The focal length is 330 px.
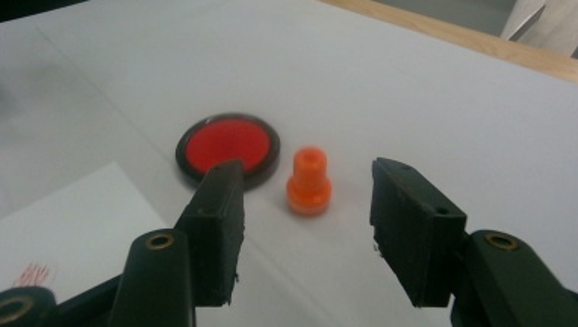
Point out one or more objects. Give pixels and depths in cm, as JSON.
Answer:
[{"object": "red disc", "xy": [227, 149], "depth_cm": 21.6}, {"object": "small orange peg", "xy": [307, 182], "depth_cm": 18.0}]

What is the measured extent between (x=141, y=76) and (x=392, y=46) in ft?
0.829

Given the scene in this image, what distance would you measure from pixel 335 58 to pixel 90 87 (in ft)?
0.763

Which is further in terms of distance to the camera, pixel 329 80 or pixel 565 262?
pixel 329 80

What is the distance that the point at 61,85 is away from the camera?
0.297m

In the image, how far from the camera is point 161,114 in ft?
0.870

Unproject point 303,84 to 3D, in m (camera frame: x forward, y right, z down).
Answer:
(0.295, 0.013, -0.071)

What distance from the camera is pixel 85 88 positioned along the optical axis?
0.960ft

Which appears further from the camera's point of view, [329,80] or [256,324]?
[329,80]

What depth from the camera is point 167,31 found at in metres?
0.375

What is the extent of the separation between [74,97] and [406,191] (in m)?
0.303

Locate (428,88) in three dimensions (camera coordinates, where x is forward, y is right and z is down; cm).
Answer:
(28.7, 12.1, -6.5)

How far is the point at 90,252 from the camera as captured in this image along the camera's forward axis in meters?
0.176

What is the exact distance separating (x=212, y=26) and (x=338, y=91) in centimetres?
19.1

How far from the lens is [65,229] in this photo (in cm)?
18.7

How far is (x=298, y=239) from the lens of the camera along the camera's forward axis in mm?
182

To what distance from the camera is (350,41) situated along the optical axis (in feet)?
1.156

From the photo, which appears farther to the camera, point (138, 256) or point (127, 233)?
point (127, 233)
